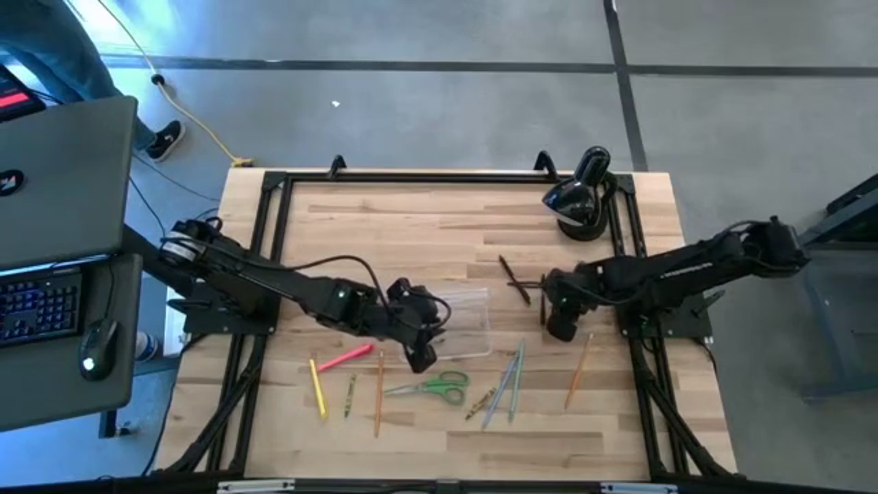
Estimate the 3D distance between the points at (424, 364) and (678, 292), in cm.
51.8
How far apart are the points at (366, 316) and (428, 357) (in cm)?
14.2
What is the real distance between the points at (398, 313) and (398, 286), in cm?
16.4
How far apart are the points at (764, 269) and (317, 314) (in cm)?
70.9
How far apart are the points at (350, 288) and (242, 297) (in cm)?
32.2
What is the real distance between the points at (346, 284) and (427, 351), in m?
0.187
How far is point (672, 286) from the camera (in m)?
0.869
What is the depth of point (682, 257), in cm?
73.5
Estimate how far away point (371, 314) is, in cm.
68.1
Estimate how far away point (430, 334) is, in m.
0.797
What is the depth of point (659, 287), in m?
0.897
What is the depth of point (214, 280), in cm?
77.6
